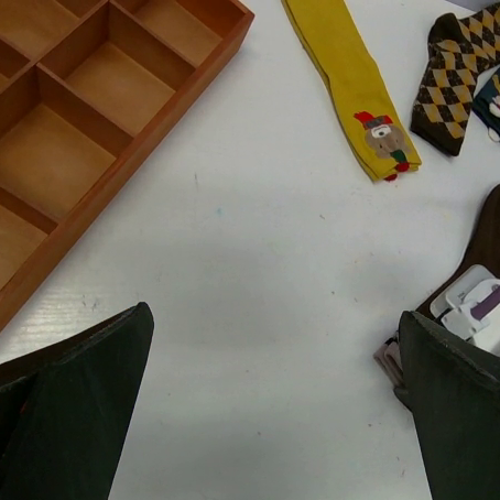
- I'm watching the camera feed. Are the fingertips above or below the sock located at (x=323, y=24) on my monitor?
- Below.
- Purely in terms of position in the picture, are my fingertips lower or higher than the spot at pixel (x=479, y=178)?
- Lower.
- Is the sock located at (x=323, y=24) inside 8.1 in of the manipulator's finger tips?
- No.
